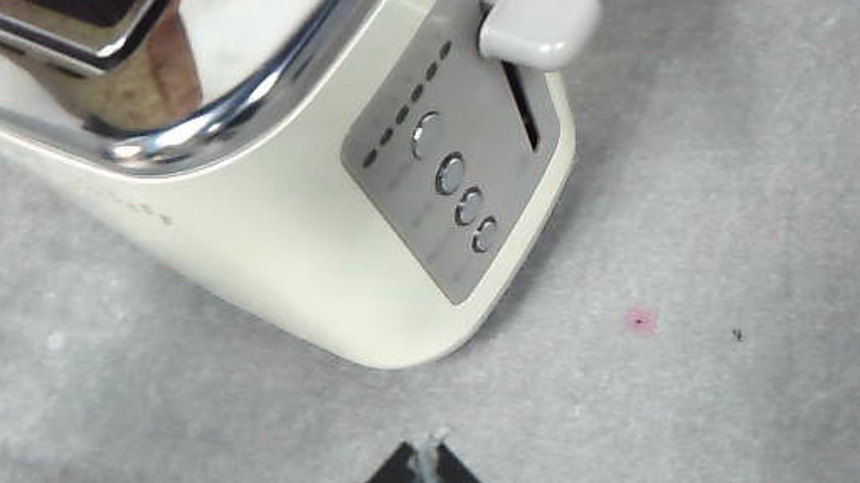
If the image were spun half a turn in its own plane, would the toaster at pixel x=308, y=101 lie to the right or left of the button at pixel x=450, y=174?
Right.
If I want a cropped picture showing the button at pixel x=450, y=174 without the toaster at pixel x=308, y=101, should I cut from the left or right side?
Left.
